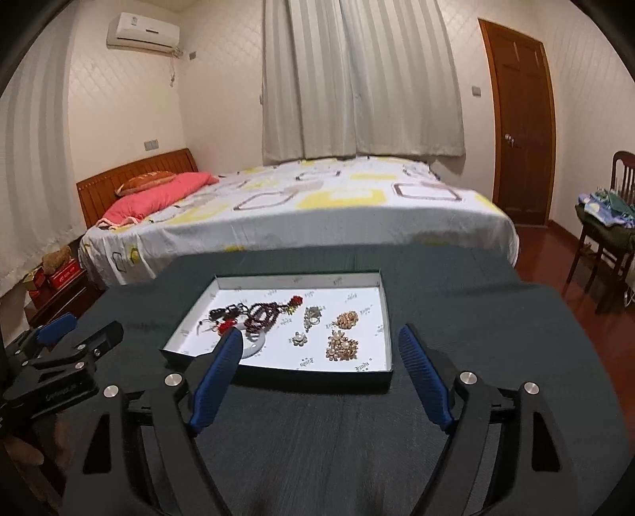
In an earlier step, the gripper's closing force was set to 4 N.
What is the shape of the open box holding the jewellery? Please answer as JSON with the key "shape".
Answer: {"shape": "rectangular"}
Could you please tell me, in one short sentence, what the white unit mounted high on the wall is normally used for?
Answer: It is normally used to cool or heat the air in a room.
The shallow white-lined tray at pixel x=383, y=313 from the spot at x=475, y=229, distance, in m? Use a full sentence.
Answer: The real-world distance between the shallow white-lined tray at pixel x=383, y=313 and the spot at x=475, y=229 is approximately 0.419 meters.
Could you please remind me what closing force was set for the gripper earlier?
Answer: It was 4 N.
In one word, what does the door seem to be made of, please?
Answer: Wood
